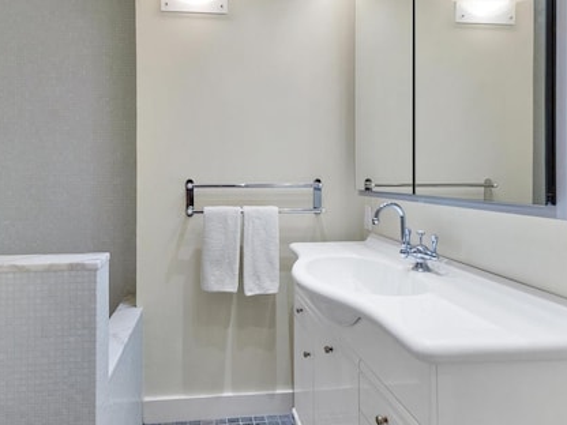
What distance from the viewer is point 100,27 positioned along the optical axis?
209 centimetres

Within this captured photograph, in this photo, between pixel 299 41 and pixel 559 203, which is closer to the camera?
pixel 559 203

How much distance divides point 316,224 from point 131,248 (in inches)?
42.5

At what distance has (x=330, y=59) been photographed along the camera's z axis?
2.06m

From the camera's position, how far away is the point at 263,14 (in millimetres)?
1974

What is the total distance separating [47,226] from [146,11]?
1301mm

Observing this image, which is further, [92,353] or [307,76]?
[307,76]

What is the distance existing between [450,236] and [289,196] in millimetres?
848

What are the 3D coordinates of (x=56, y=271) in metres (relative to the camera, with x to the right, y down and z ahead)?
(-0.64, 0.17, 1.04)

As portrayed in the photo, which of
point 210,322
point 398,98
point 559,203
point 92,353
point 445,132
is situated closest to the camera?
point 559,203

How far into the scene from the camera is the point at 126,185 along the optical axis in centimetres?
219

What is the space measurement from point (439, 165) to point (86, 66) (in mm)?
1917

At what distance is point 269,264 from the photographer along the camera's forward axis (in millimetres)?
1945

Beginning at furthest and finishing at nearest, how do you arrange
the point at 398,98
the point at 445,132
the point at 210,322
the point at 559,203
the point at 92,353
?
the point at 210,322 > the point at 398,98 > the point at 445,132 > the point at 92,353 > the point at 559,203

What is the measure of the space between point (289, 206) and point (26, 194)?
4.86 feet

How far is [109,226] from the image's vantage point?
218 cm

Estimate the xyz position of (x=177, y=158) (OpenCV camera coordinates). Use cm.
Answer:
(-54, -28, 192)

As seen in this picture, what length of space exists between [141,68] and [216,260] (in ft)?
3.36

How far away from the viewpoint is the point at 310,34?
2.03 meters

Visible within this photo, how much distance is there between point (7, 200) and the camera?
80.6 inches

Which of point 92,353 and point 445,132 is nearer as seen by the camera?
point 92,353

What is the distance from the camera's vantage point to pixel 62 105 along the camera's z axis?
2072mm

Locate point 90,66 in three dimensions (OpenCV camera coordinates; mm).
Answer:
(-1107, -841, 2092)
